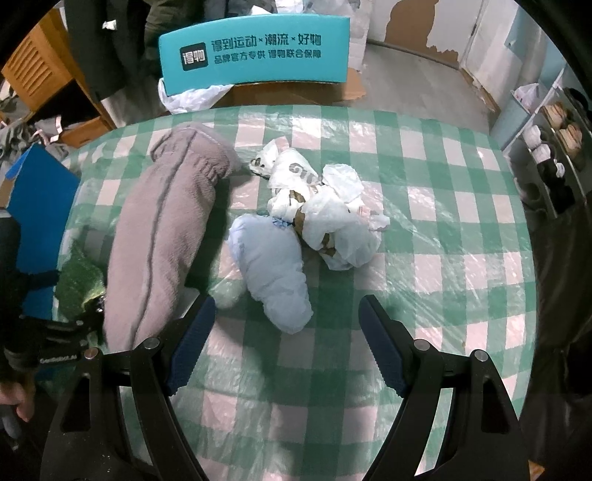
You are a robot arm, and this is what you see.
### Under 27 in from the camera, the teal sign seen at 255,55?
Yes.

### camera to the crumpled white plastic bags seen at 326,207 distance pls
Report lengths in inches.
I'd say 6 in.

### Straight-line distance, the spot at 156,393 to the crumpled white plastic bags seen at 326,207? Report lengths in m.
0.15 m

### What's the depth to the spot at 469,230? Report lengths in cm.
Roughly 18 cm.

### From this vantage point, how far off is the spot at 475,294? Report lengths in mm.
It's roughly 163 mm from the lens.

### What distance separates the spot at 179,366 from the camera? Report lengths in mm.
Around 66 mm.

